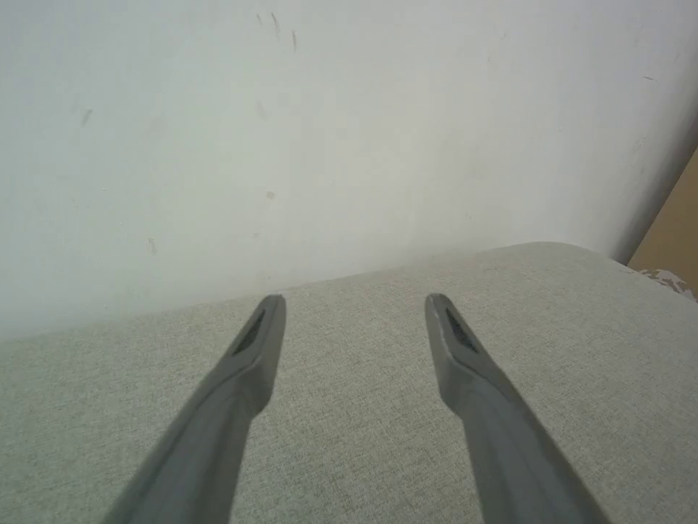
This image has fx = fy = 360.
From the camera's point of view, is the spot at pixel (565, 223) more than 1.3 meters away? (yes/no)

No

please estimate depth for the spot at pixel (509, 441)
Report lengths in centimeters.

6.1 centimeters

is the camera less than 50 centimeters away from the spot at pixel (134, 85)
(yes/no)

Yes

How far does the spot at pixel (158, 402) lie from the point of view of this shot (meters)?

0.216 meters

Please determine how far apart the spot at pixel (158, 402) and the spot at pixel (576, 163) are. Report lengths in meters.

0.725 meters

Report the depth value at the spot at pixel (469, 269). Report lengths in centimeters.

40.1 centimeters

